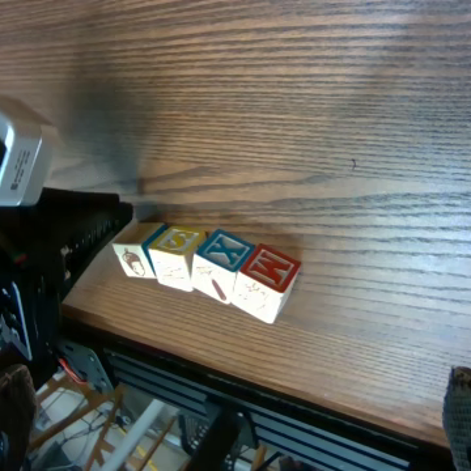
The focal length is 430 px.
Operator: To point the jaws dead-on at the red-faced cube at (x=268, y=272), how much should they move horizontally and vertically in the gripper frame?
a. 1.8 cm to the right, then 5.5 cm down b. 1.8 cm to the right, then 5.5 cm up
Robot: a
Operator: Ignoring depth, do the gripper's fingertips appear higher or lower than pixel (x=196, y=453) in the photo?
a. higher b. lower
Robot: a
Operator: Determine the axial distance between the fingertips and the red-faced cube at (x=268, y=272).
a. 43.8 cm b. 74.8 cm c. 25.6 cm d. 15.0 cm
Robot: d
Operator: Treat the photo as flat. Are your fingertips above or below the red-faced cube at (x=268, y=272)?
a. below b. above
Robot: a
